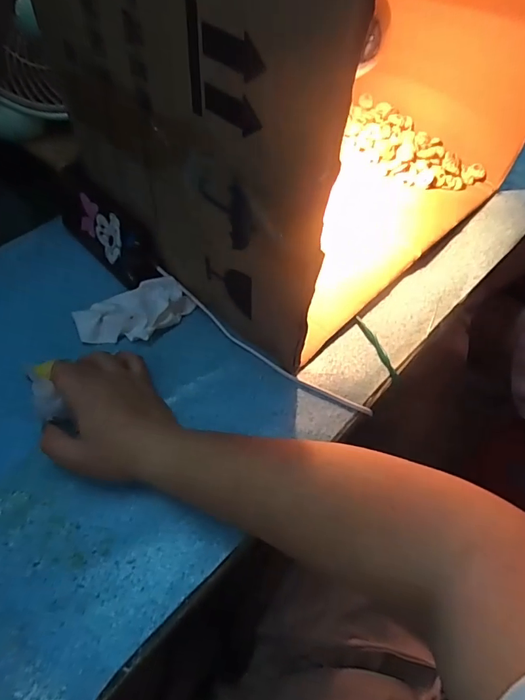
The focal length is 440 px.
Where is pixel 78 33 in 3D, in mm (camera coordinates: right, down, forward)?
(-138, -237, 329)

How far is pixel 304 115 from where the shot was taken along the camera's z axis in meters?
0.23

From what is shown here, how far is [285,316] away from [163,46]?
0.643 ft

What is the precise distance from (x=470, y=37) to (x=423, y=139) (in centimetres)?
12.2

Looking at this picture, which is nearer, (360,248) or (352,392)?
(352,392)

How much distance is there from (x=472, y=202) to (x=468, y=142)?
91 millimetres

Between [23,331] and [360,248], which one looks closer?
[23,331]

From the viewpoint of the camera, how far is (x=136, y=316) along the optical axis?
44.2 cm

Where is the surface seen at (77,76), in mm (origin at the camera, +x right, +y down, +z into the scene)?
(-159, -235, 377)

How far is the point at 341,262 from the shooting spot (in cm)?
58.4

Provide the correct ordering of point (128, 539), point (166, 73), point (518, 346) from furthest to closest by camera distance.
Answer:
point (518, 346) > point (128, 539) > point (166, 73)

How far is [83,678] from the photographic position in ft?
0.94

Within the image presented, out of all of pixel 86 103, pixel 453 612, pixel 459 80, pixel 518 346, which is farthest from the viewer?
pixel 518 346

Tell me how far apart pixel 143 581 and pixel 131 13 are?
37.8cm

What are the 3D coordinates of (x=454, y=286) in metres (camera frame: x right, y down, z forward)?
(0.215, -0.071, 0.493)

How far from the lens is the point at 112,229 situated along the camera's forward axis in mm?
462

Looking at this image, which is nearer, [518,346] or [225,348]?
[225,348]

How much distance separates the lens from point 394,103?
0.62 metres

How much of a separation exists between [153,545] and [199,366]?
164 mm

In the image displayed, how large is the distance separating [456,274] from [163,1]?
395 millimetres

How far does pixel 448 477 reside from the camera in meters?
0.25

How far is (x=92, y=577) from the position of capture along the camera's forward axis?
1.049 ft

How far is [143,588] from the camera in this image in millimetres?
315
